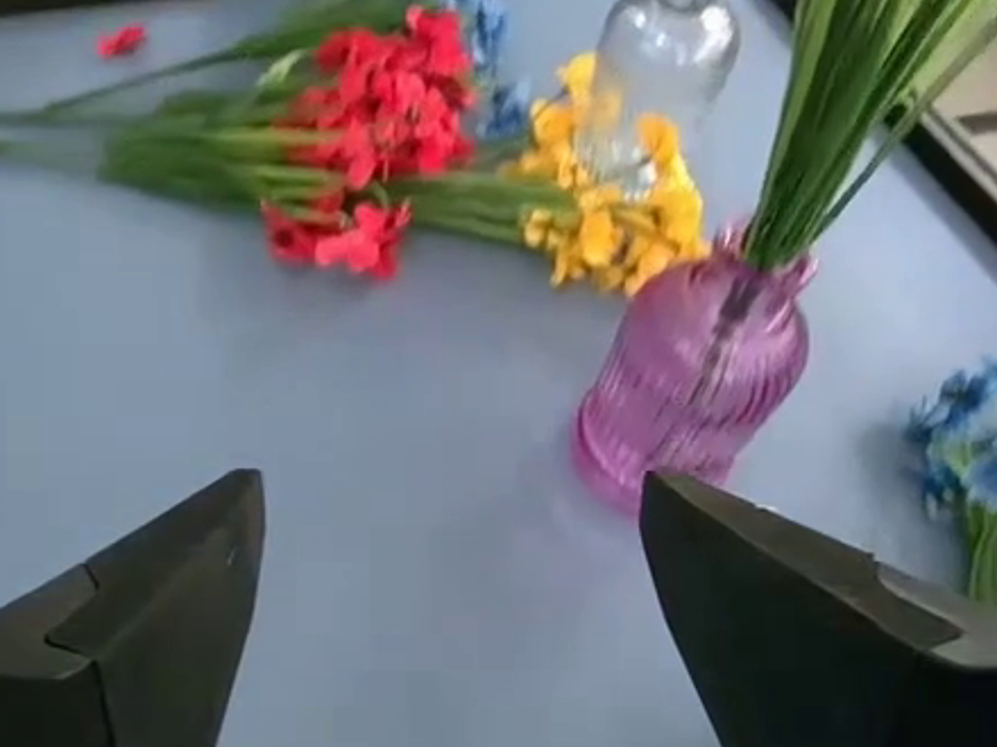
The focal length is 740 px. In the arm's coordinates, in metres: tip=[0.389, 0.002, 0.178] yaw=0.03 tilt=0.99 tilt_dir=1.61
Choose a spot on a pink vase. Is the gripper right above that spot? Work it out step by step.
Pink vase: at (692, 390)
Where the gripper would land: (441, 738)
Offset right in the picture ≈ 0.081 m
Offset up in the picture ≈ 0.086 m
Picture right, in the arm's axes = (cos(yaw), sin(yaw)) = (cos(0.03), sin(0.03)) = (1.000, 0.030)
Picture up, in the arm's axes = (-sin(yaw), cos(yaw)) = (-0.030, 1.000)
Move = offset right × picture right + offset up × picture up = 0.081 × (1.000, 0.030) + 0.086 × (-0.030, 1.000) = (0.078, 0.088) m
Target = tip + move = (0.389, 0.002) + (0.078, 0.088) = (0.467, 0.090) m
Distance to move = √(0.078² + 0.088²) = 0.118 m
Lined up (within 0.02 m)? 0.118 ≥ 0.02, so no
